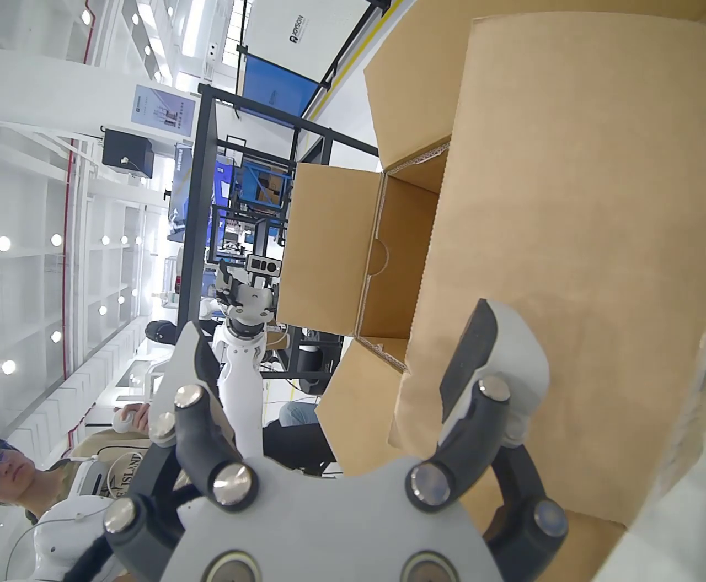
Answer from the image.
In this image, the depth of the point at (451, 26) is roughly 0.192 meters.
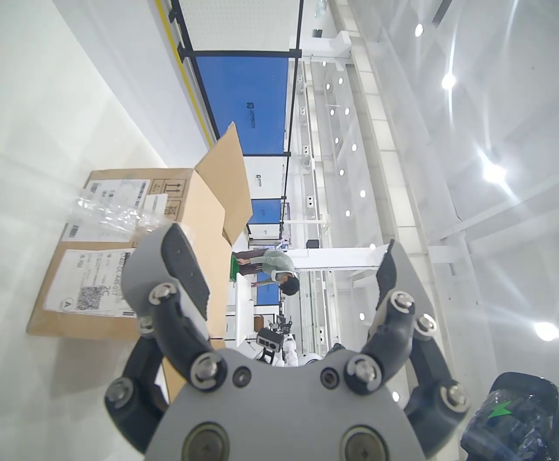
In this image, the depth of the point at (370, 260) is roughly 5.548 meters.
